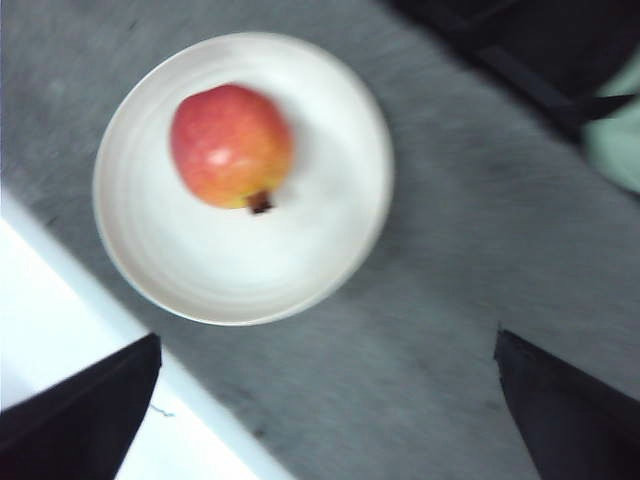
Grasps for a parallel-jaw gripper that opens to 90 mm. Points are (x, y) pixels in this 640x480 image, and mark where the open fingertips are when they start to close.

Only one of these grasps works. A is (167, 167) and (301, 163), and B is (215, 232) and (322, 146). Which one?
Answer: A

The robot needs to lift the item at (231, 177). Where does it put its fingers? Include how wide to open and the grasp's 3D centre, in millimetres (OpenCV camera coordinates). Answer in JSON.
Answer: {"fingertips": [[182, 195], [286, 105]], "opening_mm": 90, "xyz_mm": [-62, -58, 297]}

